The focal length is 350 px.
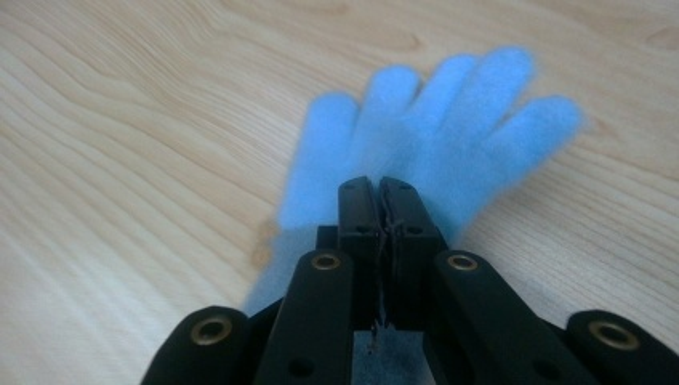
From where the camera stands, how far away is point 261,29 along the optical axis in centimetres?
16.8

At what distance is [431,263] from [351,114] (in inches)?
2.89

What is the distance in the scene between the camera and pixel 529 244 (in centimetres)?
11.8

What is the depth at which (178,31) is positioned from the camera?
171mm

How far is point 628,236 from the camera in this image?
117 mm

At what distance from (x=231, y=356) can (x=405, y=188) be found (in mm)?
65

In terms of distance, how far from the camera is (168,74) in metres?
0.160

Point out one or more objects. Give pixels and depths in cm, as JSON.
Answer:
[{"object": "glove", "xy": [447, 127], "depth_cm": 11.9}]

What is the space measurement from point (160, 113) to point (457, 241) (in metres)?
0.132

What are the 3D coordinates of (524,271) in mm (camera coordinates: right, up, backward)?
(62, -26, -114)

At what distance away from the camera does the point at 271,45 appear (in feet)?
0.535

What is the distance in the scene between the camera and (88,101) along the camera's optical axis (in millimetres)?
157

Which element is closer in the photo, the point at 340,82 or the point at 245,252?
the point at 245,252

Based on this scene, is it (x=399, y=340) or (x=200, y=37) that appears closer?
(x=399, y=340)

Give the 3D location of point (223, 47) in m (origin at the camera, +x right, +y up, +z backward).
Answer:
(-0.054, 0.069, -0.165)

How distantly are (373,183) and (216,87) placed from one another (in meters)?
0.090

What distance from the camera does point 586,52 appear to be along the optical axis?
0.149 metres

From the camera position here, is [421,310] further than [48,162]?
No
